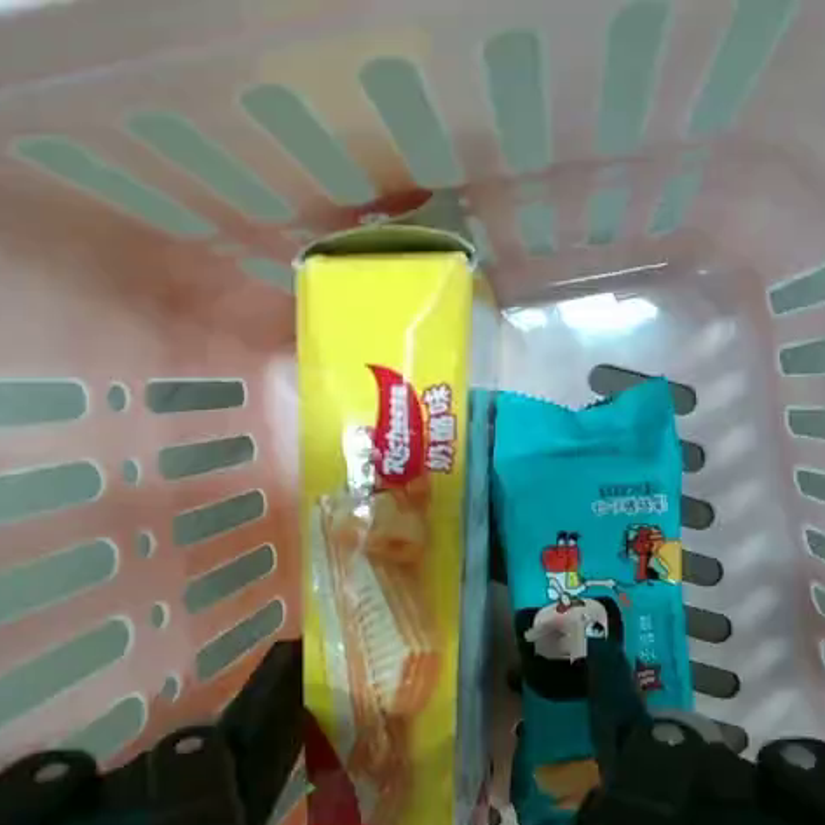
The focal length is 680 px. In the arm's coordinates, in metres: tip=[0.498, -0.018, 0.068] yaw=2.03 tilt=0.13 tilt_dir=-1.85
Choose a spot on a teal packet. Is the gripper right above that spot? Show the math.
Teal packet: at (600, 508)
Spot straight below the gripper: (452, 658)
Error right in the picture ≈ 0.035 m
Error up in the picture ≈ 0.031 m
Picture right, in the arm's axes = (cos(yaw), sin(yaw)) = (cos(2.03), sin(2.03)) = (-0.443, 0.896)
Picture up, in the arm's axes = (-sin(yaw), cos(yaw)) = (-0.896, -0.443)
Move = error right · picture right + error up · picture up = 0.035 · (-0.443, 0.896) + 0.031 · (-0.896, -0.443) = (-0.043, 0.018) m
Target = tip + move = (0.498, -0.018) + (-0.043, 0.018) = (0.455, 0.000) m
Length of the move = √((-0.043)² + 0.018²) = 0.047 m
Lined up (within 0.02 m)? 0.047 ≥ 0.02, so no
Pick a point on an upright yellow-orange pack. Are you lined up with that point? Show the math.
Upright yellow-orange pack: at (386, 525)
Spot straight below the gripper: (452, 658)
Error right in the picture ≈ -0.006 m
Error up in the picture ≈ 0.037 m
Picture right, in the arm's axes = (cos(yaw), sin(yaw)) = (cos(2.03), sin(2.03)) = (-0.443, 0.896)
Picture up, in the arm's axes = (-sin(yaw), cos(yaw)) = (-0.896, -0.443)
Move = error right · picture right + error up · picture up = -0.006 · (-0.443, 0.896) + 0.037 · (-0.896, -0.443) = (-0.030, -0.022) m
Target = tip + move = (0.498, -0.018) + (-0.030, -0.022) = (0.468, -0.040) m
Length of the move = √((-0.030)² + (-0.022)²) = 0.037 m
Lined up (within 0.02 m)? 0.037 ≥ 0.02, so no
